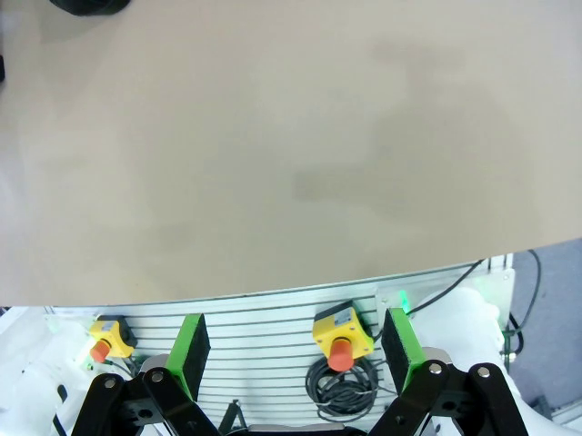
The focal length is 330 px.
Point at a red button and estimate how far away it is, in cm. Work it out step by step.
Position in the image: (340, 361)
Endpoints: (329, 355), (352, 355)
Apparent size = 352 - 329 = 23 px
Real size ≈ 3.3 cm
Depth = focal length · real size / apparent size = 330 · 3.3 / 23 = 47.3 cm
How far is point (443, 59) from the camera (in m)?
0.24
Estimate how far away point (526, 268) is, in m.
1.24
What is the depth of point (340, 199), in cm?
31.3
